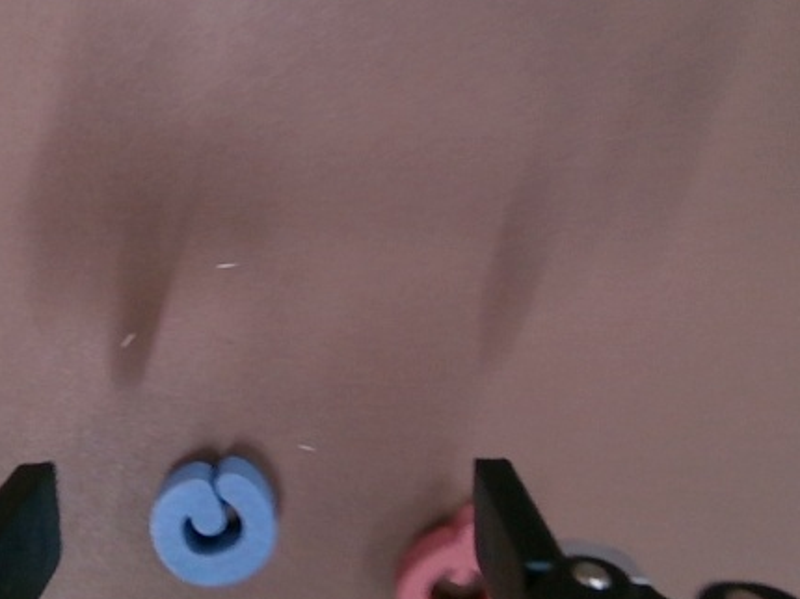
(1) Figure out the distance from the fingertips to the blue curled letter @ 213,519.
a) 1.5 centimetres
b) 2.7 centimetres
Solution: b
